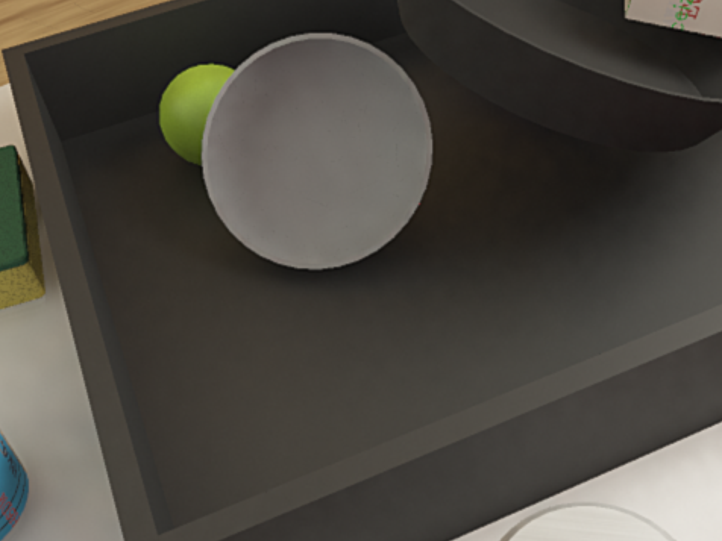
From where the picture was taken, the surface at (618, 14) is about 65.8 cm away.
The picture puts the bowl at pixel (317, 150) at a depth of 62.2 cm.
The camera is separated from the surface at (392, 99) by 60.1 cm.
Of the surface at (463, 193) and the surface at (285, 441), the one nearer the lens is the surface at (285, 441).
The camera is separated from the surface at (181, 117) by 63.0 cm.
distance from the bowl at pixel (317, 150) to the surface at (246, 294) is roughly 10.0 cm
